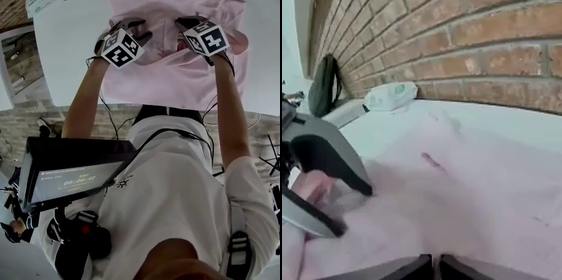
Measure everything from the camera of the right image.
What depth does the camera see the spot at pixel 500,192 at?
14.0 cm.
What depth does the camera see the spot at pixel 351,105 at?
107.0 cm.
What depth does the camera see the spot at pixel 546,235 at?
9.2 cm.
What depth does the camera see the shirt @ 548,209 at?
10.9 cm.
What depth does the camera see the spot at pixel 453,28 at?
33.6 cm.
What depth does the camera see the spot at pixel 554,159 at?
15.3 cm.
